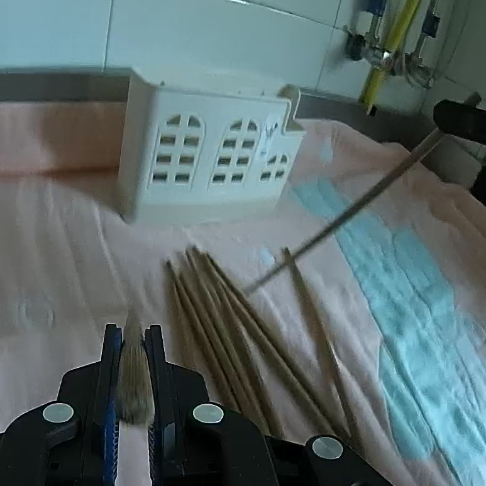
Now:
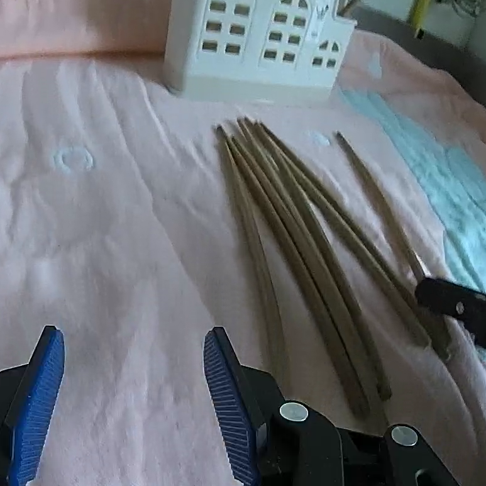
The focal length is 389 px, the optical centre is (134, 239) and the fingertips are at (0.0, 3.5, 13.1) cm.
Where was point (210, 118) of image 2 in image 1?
[160, 251]
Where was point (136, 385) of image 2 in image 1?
out of view
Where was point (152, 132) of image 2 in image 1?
[105, 275]
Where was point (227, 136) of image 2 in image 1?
[175, 272]
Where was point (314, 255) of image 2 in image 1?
[248, 398]
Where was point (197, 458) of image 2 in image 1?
out of view
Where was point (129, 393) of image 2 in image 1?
out of view
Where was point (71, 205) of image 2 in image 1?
[36, 366]
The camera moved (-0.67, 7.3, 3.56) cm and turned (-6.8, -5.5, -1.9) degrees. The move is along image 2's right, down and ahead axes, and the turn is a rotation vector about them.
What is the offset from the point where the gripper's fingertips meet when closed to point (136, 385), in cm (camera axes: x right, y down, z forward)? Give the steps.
Match in image 1: out of view, so can't triangulate
Depth by eye: about 15.3 cm
Right of the camera: about 0.1 cm
Down from the camera: about 6.1 cm
Offset = (right, down, depth) - fingertips = (0.1, 6.1, 15.3) - (0.0, 3.5, 13.1) = (0.1, 2.6, 2.2) cm
If I closed now, would that point be between the fingertips? no
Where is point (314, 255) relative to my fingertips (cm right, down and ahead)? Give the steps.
Match in image 1: (248, 398)
Lens distortion: too large to triangulate
Depth by eye: about 21.1 cm
Right of the camera: about 10.6 cm
Down from the camera: about 1.0 cm
Offset = (right, down, depth) - fingertips = (10.6, 1.0, 21.1) - (0.0, 3.5, 13.1) = (10.6, -2.5, 8.0) cm
If I closed now, would that point be between the fingertips? no
